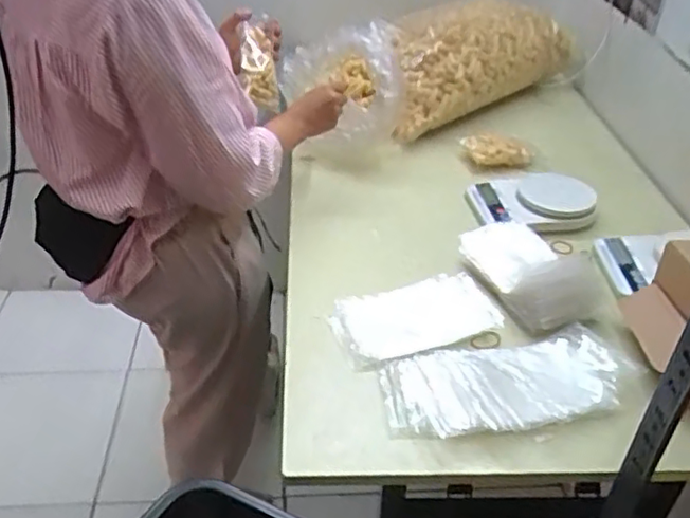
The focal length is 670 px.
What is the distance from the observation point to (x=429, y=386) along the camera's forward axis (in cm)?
69.7

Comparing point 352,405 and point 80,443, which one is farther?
point 80,443

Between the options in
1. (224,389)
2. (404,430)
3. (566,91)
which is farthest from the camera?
(566,91)

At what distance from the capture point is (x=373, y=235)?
97.7 cm

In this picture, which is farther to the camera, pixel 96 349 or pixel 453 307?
pixel 96 349

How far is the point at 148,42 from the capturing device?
673 mm

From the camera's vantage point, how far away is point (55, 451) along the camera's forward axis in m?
1.715

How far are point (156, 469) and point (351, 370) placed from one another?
1163 millimetres

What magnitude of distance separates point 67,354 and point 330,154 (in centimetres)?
107.2

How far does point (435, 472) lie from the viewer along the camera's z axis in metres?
0.638

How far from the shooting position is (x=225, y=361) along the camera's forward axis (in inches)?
40.74

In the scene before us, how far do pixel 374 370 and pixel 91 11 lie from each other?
46.4cm

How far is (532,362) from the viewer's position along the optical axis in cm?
73.7

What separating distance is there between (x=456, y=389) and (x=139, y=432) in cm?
127.2

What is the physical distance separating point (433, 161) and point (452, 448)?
2.035ft

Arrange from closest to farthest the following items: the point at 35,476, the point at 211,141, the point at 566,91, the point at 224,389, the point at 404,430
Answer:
the point at 404,430 < the point at 211,141 < the point at 224,389 < the point at 566,91 < the point at 35,476

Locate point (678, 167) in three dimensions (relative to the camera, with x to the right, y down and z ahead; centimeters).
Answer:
(55.4, -15.2, 111.7)

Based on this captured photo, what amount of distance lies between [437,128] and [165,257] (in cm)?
58.8

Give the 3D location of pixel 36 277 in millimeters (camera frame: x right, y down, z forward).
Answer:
(-872, 53, 1909)

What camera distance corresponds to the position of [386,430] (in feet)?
2.215

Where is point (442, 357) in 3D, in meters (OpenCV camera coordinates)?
(0.107, 0.109, 0.734)

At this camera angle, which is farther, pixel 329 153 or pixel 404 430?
pixel 329 153

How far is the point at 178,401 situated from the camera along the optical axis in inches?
42.80
